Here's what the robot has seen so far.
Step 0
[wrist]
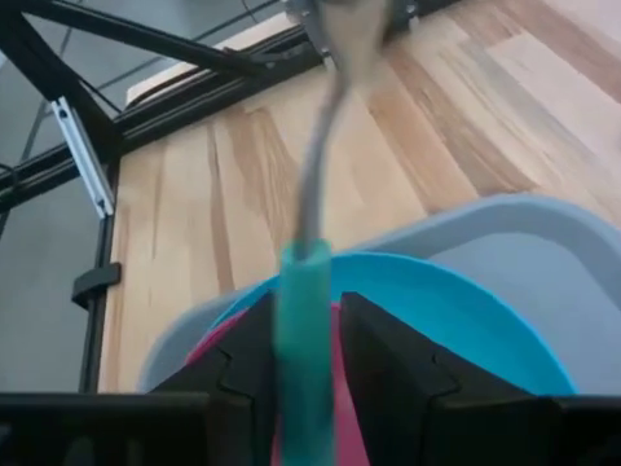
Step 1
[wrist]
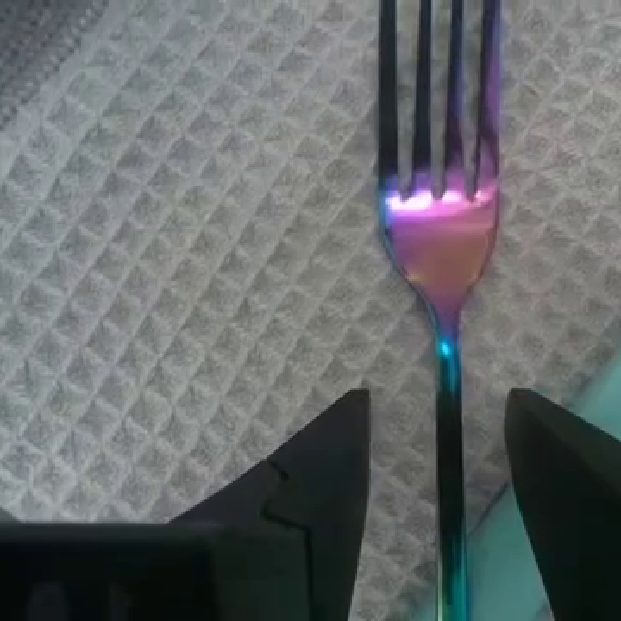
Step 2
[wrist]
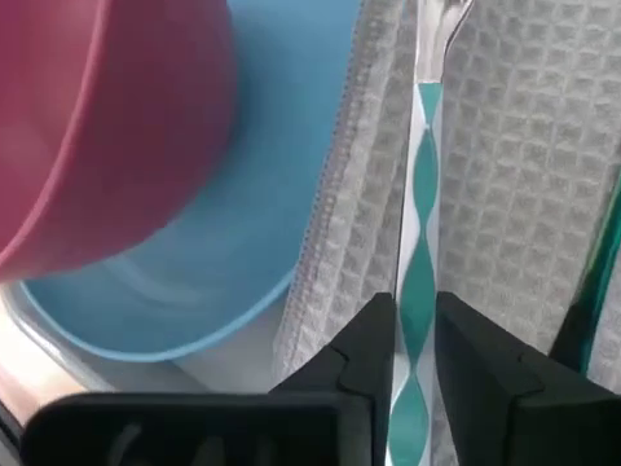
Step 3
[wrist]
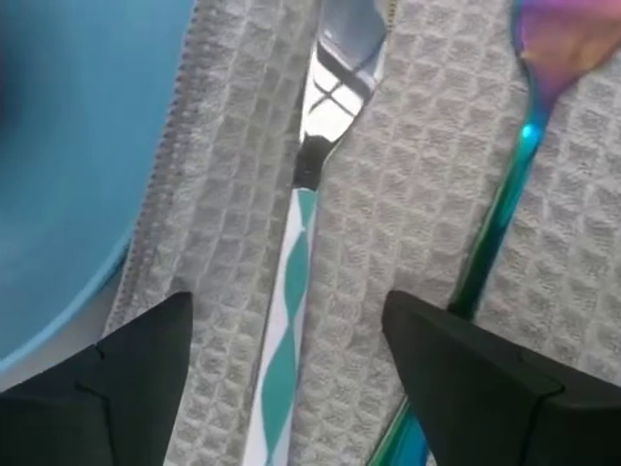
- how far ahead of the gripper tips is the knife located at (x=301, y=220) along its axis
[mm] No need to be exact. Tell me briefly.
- Approximately 6 millimeters.
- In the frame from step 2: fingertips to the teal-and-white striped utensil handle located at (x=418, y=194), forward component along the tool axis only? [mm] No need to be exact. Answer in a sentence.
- The teal-and-white striped utensil handle located at (x=418, y=194) is 5 millimeters ahead.
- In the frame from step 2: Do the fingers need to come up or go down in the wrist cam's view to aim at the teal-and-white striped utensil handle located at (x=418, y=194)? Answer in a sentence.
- It has to go up to point at the teal-and-white striped utensil handle located at (x=418, y=194).
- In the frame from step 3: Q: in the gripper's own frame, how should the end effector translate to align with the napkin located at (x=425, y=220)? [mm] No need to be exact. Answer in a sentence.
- Shift it 31 millimeters right and 24 millimeters up.
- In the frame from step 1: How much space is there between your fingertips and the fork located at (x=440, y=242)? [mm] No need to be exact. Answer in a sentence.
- Distance is 33 millimeters.
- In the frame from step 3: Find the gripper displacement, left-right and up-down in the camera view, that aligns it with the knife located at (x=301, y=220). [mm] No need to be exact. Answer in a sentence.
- 2 millimeters right and 22 millimeters up should do it.
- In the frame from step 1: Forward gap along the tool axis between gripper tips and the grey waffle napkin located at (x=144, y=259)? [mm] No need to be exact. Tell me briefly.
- About 11 millimeters along the axis.
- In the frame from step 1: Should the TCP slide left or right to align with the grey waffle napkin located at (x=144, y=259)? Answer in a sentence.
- The answer is left.
